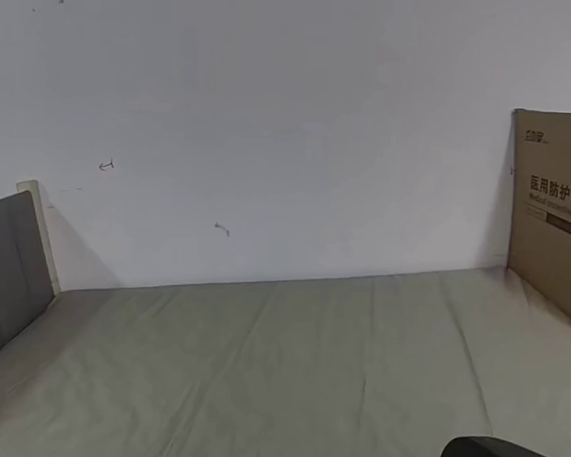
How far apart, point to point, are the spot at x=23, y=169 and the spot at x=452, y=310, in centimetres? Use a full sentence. A straight line from the spot at x=23, y=169 to the spot at x=452, y=310 would be 131.9 centimeters long.
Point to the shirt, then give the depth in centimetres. The camera can't see the shirt from here.
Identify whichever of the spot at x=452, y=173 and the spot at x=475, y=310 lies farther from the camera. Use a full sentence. Out of the spot at x=452, y=173 and the spot at x=475, y=310, the one further from the camera is the spot at x=452, y=173.
